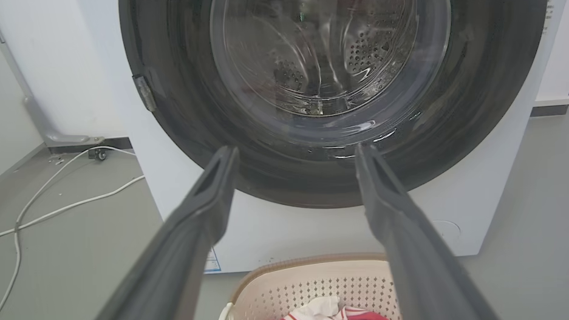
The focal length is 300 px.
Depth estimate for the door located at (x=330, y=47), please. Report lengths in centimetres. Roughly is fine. The depth is 41 centimetres.
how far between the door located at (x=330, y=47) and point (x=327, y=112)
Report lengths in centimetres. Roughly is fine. Around 10 centimetres.
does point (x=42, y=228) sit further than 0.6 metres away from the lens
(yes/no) yes
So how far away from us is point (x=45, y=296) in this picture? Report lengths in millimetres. The camera is 706 millimetres from point (x=45, y=296).
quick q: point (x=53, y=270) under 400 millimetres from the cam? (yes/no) no
